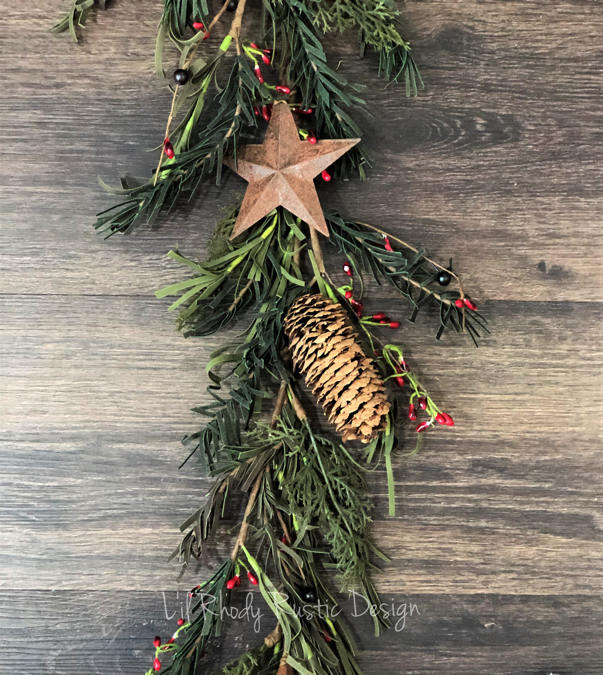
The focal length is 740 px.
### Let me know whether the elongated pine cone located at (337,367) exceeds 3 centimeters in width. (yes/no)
Yes.

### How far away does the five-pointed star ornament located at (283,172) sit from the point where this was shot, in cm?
~49.4 centimeters.

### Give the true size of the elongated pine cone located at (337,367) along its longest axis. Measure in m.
~0.105 meters.

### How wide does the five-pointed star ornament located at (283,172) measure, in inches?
~3.2 inches.

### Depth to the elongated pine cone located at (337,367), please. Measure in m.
~0.479 meters.

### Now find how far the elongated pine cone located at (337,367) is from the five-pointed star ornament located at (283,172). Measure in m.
~0.136 meters.

